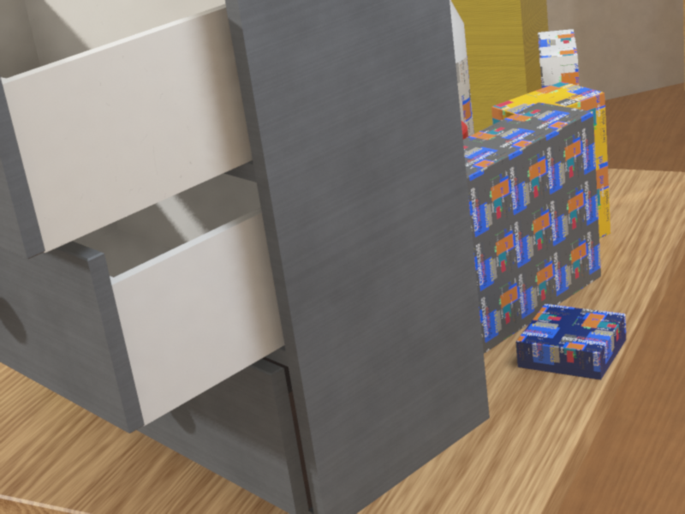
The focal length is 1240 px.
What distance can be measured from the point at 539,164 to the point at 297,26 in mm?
389

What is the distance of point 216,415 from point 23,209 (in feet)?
0.972

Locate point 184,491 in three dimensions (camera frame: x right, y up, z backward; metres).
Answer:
(-0.125, -0.185, -0.982)

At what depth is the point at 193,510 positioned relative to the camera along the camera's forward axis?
95.7cm

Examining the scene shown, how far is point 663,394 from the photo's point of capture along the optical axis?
248.6cm

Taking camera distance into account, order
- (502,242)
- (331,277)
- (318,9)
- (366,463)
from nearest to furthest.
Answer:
(318,9) → (331,277) → (366,463) → (502,242)

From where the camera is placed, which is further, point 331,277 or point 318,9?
point 331,277

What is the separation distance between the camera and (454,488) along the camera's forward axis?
36.94 inches

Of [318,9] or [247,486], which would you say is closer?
[318,9]

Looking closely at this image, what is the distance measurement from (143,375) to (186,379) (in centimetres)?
3.5

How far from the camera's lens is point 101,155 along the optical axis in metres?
0.723

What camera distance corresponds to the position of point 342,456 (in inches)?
35.44

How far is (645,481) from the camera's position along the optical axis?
2241 mm

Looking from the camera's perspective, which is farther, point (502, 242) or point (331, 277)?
point (502, 242)

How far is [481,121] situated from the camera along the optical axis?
3.090 m

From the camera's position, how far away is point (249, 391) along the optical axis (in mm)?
887

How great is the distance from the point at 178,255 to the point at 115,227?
31.9 centimetres

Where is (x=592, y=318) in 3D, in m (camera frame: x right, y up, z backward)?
(0.219, -0.054, -1.090)

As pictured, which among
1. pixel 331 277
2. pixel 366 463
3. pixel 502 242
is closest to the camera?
pixel 331 277

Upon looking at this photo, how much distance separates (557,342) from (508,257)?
92 millimetres

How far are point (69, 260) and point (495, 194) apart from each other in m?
0.443

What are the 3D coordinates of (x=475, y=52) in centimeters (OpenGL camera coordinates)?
(32.3, 49.6, -301.5)

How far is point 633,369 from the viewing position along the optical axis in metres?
2.584
